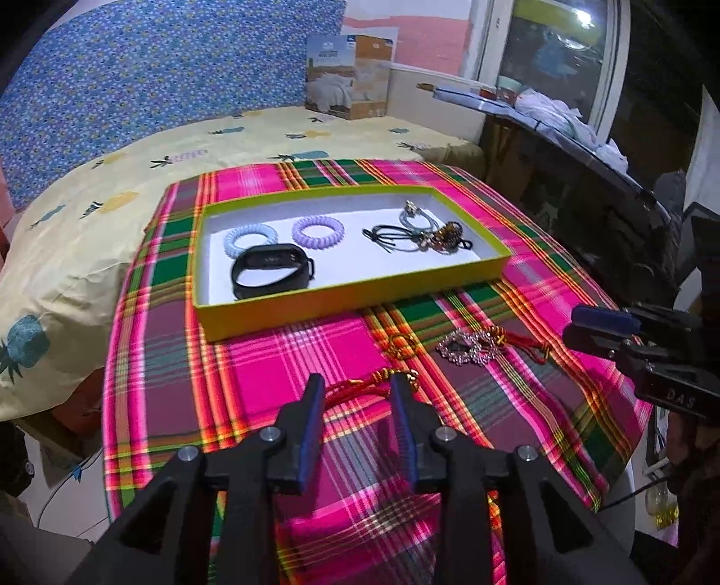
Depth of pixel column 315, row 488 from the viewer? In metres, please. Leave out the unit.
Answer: 0.120
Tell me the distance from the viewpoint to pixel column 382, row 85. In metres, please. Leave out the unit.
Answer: 1.175
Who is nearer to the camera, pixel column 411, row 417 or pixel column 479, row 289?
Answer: pixel column 411, row 417
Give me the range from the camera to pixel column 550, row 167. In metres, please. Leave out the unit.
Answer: 0.940
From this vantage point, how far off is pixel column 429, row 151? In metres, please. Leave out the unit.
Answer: 0.892
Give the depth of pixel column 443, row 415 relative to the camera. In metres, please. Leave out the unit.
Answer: 0.158
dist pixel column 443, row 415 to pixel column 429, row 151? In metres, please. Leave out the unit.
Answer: 1.010
